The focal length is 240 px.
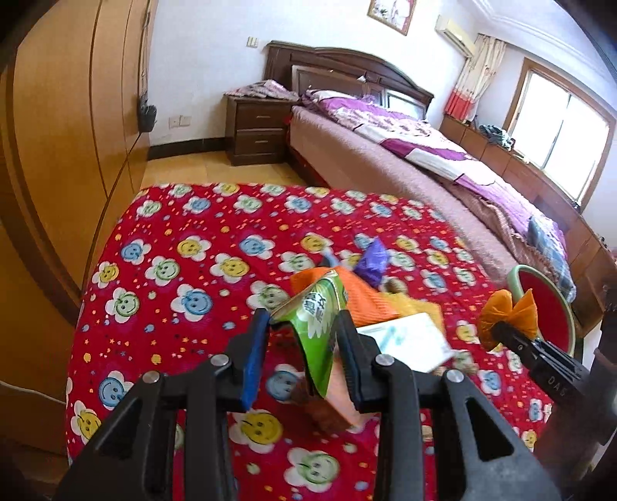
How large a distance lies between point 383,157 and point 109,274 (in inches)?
42.98

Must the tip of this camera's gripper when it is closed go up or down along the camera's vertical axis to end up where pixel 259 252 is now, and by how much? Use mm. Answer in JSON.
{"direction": "up", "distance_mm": 38}

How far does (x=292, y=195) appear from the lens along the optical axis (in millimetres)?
361

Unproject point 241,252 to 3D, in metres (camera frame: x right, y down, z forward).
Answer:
(-0.071, -0.003, 0.256)

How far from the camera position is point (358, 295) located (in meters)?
0.188

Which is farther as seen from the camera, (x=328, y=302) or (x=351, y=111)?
(x=351, y=111)

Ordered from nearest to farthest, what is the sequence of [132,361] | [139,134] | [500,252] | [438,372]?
1. [132,361]
2. [438,372]
3. [500,252]
4. [139,134]

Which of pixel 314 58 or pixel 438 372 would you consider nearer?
pixel 438 372

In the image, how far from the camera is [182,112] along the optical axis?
4.490 feet

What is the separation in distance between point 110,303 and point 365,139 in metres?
1.294

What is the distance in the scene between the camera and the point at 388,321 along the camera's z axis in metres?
0.158

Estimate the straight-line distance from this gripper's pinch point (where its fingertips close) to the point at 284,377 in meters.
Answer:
0.075

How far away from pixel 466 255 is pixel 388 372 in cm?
37.5

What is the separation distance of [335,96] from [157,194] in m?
1.577

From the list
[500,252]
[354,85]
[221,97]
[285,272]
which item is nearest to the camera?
[285,272]

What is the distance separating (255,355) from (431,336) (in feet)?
0.481

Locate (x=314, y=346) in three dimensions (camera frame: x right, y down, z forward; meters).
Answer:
(0.004, 0.038, 0.094)

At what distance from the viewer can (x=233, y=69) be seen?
4.273 ft

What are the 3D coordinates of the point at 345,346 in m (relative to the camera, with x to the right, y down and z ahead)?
(0.015, 0.035, 0.085)

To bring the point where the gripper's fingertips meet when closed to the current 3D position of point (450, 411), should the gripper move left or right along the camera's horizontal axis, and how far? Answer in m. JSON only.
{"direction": "right", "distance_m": 0.042}

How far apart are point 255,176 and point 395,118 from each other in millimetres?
1296

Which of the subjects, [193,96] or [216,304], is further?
[193,96]

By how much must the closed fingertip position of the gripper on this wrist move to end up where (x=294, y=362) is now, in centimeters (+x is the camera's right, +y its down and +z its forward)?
(-0.9, 5.3, 5.0)

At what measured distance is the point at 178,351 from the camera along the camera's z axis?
16.2 cm

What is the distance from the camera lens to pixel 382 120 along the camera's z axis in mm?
1511

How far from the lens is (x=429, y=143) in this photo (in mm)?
1418

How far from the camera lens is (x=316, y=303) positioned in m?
0.107
